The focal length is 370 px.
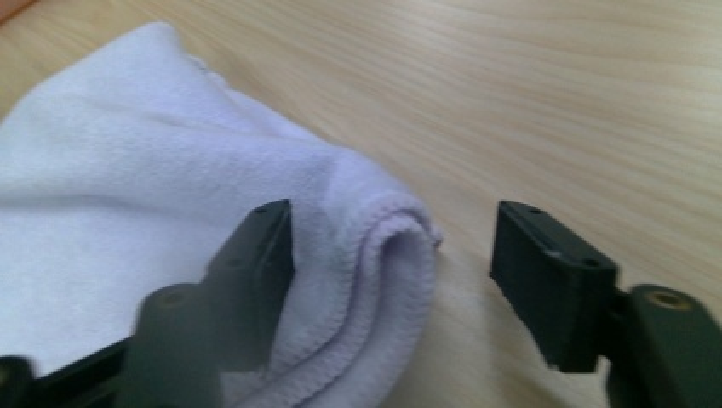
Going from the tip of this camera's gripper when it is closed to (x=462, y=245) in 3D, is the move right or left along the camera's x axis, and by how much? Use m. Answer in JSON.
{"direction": "right", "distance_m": 0.026}

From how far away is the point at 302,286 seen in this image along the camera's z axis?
9.7 centimetres

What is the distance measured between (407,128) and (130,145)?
105 mm

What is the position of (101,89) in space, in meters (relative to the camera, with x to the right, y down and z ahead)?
(-0.111, -0.049, 0.157)

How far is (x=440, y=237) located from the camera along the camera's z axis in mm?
128

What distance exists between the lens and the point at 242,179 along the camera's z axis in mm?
120

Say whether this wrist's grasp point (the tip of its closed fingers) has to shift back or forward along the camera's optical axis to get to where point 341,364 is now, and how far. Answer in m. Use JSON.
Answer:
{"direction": "back", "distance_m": 0.023}

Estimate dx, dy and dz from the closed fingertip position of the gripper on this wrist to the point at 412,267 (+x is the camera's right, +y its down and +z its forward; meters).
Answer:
(0.004, 0.009, -0.021)

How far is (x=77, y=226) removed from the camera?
0.130 meters

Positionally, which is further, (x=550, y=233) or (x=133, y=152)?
(x=133, y=152)

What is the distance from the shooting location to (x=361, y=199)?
9.2 cm

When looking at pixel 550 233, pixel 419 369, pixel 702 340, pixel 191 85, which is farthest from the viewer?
pixel 191 85

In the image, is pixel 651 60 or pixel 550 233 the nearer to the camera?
pixel 550 233

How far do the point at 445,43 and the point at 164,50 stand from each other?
13.2 cm

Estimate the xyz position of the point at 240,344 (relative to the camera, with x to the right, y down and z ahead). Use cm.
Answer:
(-2.2, 2.7, 6.9)

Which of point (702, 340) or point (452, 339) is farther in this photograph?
point (452, 339)

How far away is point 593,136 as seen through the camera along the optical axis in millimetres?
137

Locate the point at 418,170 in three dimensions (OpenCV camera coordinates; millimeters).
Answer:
(23, -13, 146)

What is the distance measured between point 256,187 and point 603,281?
0.096 metres

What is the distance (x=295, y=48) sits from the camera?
7.88 inches

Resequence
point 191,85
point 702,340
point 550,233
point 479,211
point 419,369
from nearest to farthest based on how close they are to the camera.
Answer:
1. point 702,340
2. point 550,233
3. point 419,369
4. point 479,211
5. point 191,85

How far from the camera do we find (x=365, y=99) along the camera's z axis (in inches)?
6.72

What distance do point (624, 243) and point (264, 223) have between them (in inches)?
4.36

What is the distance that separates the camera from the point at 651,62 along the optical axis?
0.486 feet

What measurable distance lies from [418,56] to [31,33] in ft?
0.972

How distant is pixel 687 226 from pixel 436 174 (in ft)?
0.264

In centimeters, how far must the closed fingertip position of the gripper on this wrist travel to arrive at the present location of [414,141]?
5.4
